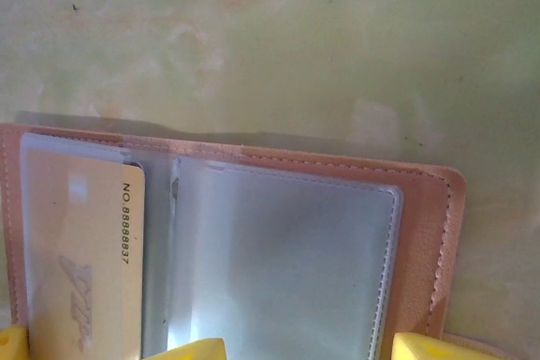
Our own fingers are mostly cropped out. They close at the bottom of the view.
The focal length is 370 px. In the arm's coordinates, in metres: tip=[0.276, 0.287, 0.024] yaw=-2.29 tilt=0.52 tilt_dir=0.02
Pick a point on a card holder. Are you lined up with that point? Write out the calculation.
Card holder: at (279, 253)
Where the gripper would land: (321, 337)
Offset right in the picture ≈ -0.012 m
Offset up in the picture ≈ 0.024 m
Picture right, in the arm's axes = (cos(yaw), sin(yaw)) = (cos(-2.29), sin(-2.29)) = (-0.659, -0.752)
Picture up, in the arm's axes = (-sin(yaw), cos(yaw)) = (0.752, -0.659)
Move = offset right · picture right + offset up · picture up = -0.012 · (-0.659, -0.752) + 0.024 · (0.752, -0.659) = (0.026, -0.007) m
New position = tip + move = (0.276, 0.287) + (0.026, -0.007) = (0.302, 0.280) m
Distance to move = √(0.026² + (-0.007)²) = 0.027 m
Lined up (within 0.02 m)? 0.027 ≥ 0.02, so no
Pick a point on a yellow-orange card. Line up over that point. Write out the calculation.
Yellow-orange card: at (84, 211)
Where the gripper would land: (321, 337)
Offset right in the picture ≈ -0.078 m
Offset up in the picture ≈ 0.036 m
Picture right, in the arm's axes = (cos(yaw), sin(yaw)) = (cos(-2.29), sin(-2.29)) = (-0.659, -0.752)
Picture up, in the arm's axes = (-sin(yaw), cos(yaw)) = (0.752, -0.659)
Move = offset right · picture right + offset up · picture up = -0.078 · (-0.659, -0.752) + 0.036 · (0.752, -0.659) = (0.078, 0.035) m
New position = tip + move = (0.276, 0.287) + (0.078, 0.035) = (0.354, 0.322) m
Distance to move = √(0.078² + 0.035²) = 0.085 m
Already lined up (within 0.02 m)? 0.085 ≥ 0.02, so no
